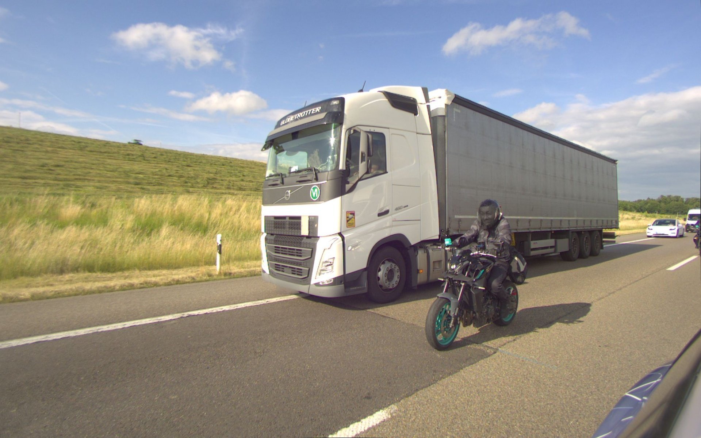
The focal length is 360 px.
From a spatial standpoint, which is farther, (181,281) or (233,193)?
(233,193)

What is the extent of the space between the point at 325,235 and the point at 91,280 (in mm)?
6463

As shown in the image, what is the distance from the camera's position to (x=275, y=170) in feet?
24.0

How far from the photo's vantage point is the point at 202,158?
205ft

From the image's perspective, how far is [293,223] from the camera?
6.31 metres

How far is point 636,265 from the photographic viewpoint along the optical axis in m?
11.1

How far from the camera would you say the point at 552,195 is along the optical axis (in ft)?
35.8

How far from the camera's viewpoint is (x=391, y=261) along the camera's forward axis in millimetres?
6300

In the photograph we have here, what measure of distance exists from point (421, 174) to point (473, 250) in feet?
9.02

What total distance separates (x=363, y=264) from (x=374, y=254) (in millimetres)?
318

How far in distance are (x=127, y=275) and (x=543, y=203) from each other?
11.6 metres

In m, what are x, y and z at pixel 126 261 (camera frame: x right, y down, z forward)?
(-6.37, 1.30, 10.54)

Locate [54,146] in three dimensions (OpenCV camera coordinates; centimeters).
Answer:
(-3573, -809, 4454)

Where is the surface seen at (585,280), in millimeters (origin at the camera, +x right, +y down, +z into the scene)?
(5540, 1469, 8373)

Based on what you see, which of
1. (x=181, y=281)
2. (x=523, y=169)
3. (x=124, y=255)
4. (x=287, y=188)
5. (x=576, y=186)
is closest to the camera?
(x=287, y=188)

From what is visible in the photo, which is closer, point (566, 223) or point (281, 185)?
point (281, 185)

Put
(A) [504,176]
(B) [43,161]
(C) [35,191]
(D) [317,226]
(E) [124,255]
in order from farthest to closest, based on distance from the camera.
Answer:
(B) [43,161] > (C) [35,191] > (E) [124,255] > (A) [504,176] > (D) [317,226]

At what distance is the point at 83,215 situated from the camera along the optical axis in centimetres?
1698

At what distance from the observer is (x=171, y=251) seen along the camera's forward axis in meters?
11.6

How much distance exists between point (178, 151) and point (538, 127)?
7051 cm

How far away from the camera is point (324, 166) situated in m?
5.67

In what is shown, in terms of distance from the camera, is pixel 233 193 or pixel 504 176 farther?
pixel 233 193

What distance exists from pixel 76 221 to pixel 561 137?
2030 centimetres
